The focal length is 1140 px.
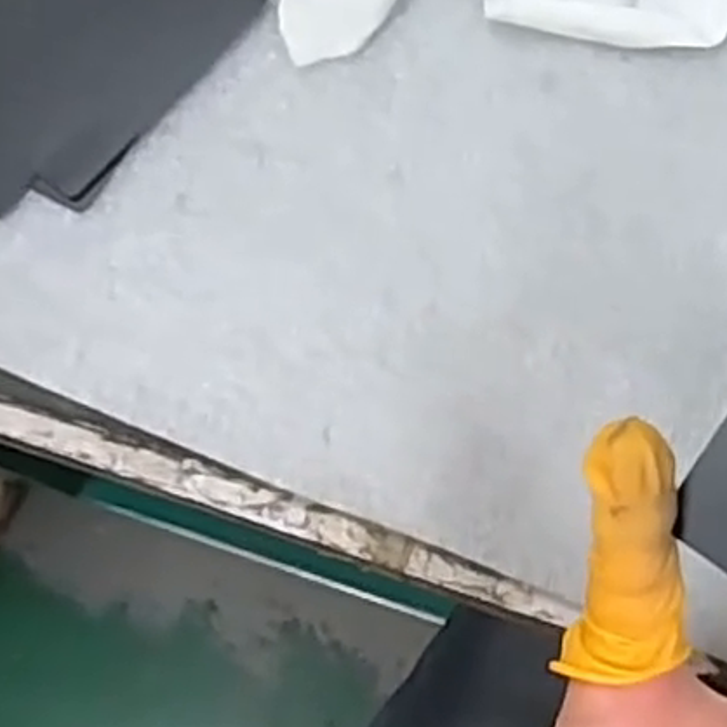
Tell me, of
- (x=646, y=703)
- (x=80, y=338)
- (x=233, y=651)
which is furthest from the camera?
(x=233, y=651)

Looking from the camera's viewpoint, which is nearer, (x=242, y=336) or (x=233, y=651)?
(x=242, y=336)

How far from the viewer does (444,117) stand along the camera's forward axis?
1.105 ft

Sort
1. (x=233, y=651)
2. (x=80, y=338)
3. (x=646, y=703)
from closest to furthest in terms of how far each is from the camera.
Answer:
(x=646, y=703)
(x=80, y=338)
(x=233, y=651)

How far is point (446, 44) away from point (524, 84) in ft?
0.09

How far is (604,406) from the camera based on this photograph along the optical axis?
0.30m

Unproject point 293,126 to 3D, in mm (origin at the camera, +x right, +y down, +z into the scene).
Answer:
(-20, -71, 345)

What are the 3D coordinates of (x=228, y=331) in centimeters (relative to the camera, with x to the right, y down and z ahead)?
(-3.6, -0.9, 33.0)

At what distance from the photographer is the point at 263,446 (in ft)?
1.04

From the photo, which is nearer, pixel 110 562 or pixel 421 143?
pixel 421 143

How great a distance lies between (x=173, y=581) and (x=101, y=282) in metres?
0.81

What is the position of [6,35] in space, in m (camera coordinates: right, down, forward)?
(-0.107, -0.101, 0.370)

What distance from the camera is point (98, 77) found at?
35.9 cm

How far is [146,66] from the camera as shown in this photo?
35.6 centimetres

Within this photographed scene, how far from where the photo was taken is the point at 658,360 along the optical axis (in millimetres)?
304

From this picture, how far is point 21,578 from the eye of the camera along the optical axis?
1.14m

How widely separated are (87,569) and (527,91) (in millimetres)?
895

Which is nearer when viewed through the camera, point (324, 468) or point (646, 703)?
point (646, 703)

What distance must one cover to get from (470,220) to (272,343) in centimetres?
6.6

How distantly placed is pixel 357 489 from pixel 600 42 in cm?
15.0

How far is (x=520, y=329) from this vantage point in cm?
31.3

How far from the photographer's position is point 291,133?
34.4 centimetres

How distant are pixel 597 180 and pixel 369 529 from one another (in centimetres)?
11.8
